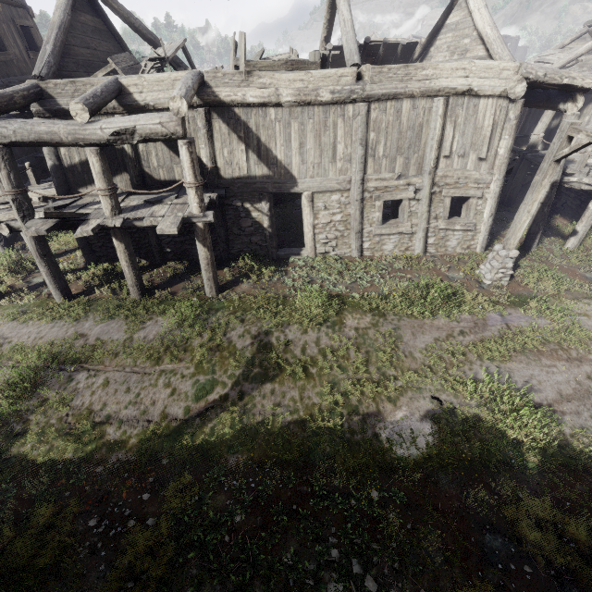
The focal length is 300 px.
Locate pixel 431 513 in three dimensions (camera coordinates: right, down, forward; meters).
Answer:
(2.29, 3.67, 4.99)

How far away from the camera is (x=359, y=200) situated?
33.6 feet

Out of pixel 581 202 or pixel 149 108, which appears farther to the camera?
pixel 581 202

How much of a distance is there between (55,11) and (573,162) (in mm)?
20060

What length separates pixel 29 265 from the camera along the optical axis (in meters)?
10.8

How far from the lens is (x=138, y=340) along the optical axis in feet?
25.8

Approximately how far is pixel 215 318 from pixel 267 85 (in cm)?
685

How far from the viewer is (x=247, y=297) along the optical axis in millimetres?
9445

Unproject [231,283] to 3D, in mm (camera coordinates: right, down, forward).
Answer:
(-2197, -427, 10117)

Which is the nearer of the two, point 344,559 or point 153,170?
point 344,559

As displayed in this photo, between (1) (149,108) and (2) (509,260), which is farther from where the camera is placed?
(2) (509,260)

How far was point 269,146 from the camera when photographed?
9.34 metres

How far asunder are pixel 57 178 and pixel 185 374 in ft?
25.6

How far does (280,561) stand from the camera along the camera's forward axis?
452cm

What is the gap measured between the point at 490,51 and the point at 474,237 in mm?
5839

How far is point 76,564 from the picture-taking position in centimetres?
427

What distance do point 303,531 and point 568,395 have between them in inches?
251

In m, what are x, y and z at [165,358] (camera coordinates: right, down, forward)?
(-3.28, 1.56, 7.42)

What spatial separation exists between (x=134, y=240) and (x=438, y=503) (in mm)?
11459

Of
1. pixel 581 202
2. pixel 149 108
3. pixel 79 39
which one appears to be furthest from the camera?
pixel 581 202

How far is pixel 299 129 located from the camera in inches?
360

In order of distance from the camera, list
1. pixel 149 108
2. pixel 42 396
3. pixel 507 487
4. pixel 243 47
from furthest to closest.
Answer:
1. pixel 149 108
2. pixel 243 47
3. pixel 42 396
4. pixel 507 487

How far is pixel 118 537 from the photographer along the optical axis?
187 inches
